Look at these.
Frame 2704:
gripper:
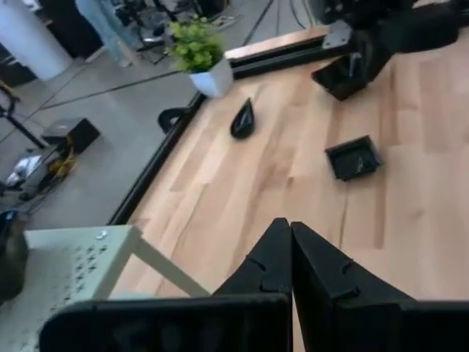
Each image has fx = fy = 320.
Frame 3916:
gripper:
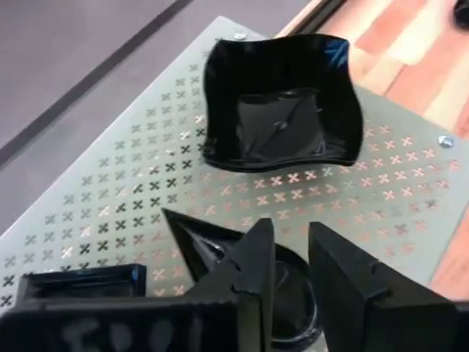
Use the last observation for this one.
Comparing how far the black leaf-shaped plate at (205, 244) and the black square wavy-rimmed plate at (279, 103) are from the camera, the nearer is the black leaf-shaped plate.
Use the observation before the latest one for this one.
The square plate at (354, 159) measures two inches across.
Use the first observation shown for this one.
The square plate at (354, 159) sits sixteen inches from the camera.
